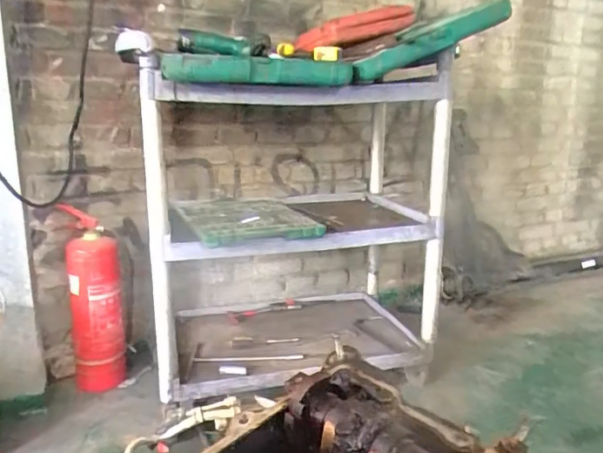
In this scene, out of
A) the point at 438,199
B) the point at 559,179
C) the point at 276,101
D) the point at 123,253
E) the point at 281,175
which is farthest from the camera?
the point at 559,179

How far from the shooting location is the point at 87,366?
132.3 cm

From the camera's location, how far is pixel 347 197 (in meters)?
1.54

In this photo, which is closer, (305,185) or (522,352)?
(522,352)

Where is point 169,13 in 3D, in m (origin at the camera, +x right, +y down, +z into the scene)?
(-0.306, -0.492, 1.187)

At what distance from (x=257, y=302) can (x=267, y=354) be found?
36.9 centimetres

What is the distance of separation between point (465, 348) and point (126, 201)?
105.7cm

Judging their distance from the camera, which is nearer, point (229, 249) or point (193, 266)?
point (229, 249)

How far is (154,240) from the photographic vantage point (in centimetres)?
106.7

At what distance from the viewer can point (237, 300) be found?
1631 millimetres

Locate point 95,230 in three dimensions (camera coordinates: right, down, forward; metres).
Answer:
(-0.517, 0.010, 1.285)

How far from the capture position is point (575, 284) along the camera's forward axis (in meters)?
1.87

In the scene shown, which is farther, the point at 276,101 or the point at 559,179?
the point at 559,179

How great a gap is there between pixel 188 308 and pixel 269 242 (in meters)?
0.51

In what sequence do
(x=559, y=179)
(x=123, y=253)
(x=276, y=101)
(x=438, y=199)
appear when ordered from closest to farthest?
(x=276, y=101) → (x=438, y=199) → (x=123, y=253) → (x=559, y=179)

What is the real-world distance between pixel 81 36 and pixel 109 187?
378 millimetres

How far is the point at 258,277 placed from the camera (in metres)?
1.65

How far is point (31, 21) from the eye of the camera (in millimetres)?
1241

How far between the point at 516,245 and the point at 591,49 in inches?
33.91

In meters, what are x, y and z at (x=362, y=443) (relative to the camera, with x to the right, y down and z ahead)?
(0.033, 0.117, 0.277)

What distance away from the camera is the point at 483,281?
1686 millimetres

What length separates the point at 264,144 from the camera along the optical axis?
1487 mm

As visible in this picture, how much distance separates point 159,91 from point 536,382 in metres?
1.14
